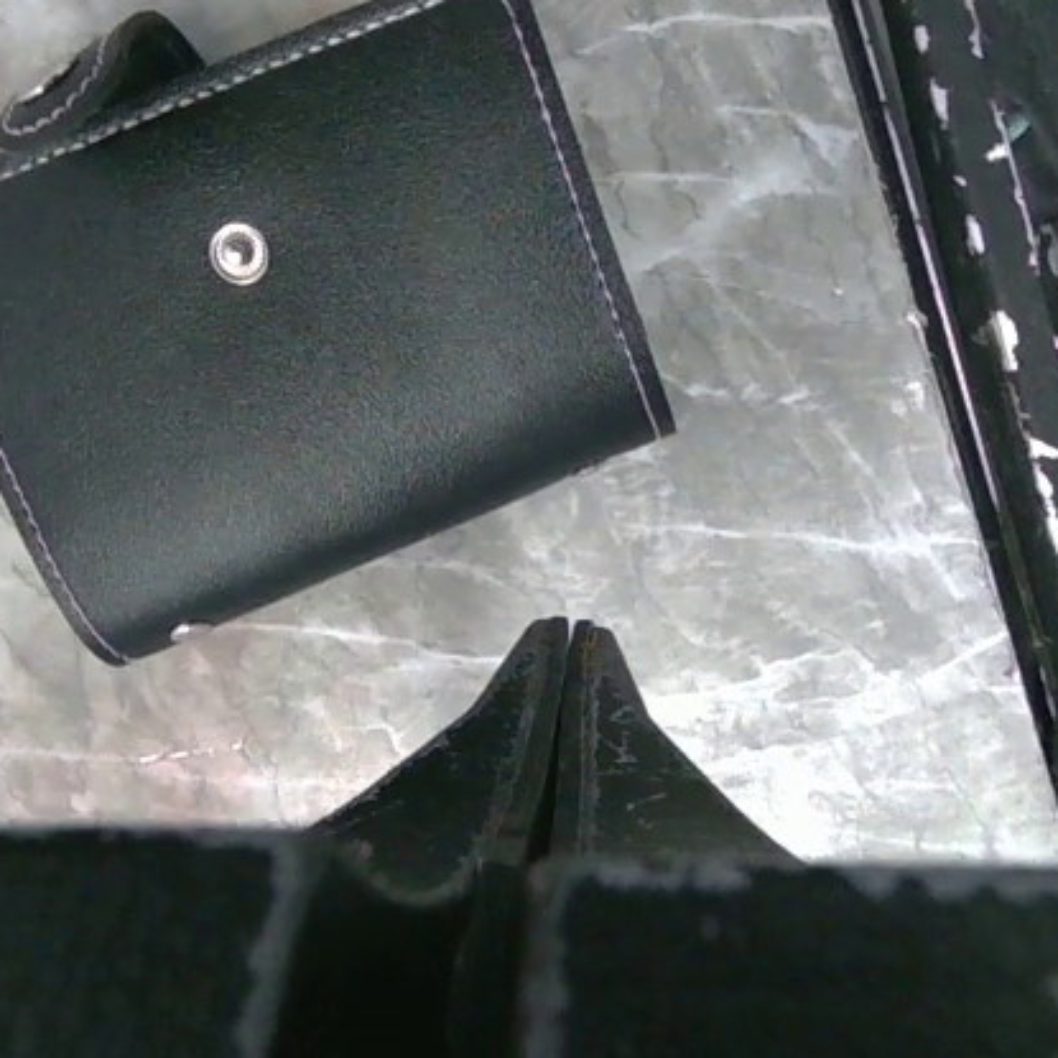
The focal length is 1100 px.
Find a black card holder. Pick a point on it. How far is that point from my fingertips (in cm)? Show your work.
Where the fingertips would meet: pixel (576, 648), depth ≈ 14.9 cm
Black card holder: pixel (268, 289), depth ≈ 16.5 cm
Forward = object depth − fingertip depth = 16.5 − 14.9 = 1.6 cm
Right of the fingertips ≈ -4.7 cm
Down from the fingertips ≈ -5.2 cm
Straight-line distance = √(forward² + right² + down²) = √(1.6² + (-4.7)² + (-5.2)²) = 7.2 cm
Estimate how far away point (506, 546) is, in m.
0.196
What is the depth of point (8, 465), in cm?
17.3
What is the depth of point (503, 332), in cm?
16.4
